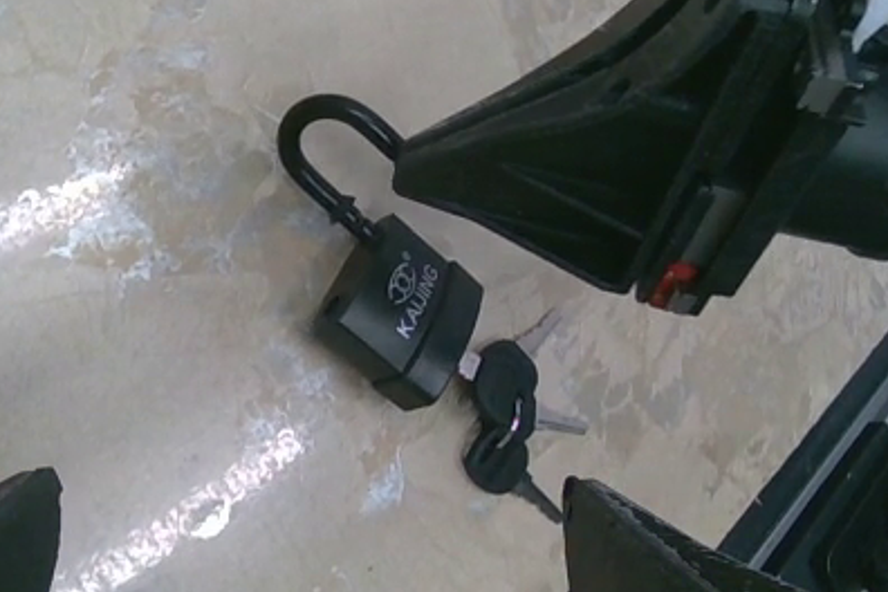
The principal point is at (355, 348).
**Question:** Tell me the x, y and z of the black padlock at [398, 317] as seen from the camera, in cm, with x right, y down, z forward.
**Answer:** (1.5, -1.1, 30.3)

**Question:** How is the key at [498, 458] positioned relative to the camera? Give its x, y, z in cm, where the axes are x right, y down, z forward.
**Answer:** (5.8, 4.4, 35.1)

